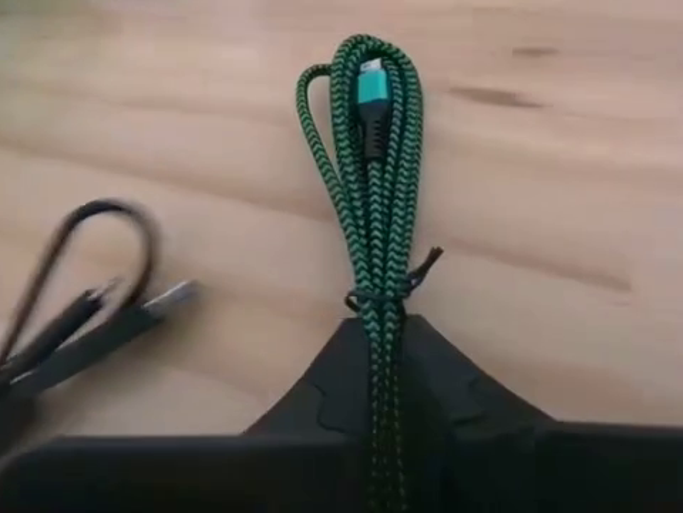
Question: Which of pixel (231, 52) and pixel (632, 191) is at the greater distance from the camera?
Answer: Pixel (231, 52)

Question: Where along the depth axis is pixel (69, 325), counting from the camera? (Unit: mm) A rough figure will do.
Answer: 122 mm

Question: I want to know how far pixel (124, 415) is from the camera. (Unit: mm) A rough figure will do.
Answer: 122 mm

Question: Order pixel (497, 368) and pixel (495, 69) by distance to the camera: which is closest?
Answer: Pixel (497, 368)

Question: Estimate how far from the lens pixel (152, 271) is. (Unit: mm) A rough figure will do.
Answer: 130 mm

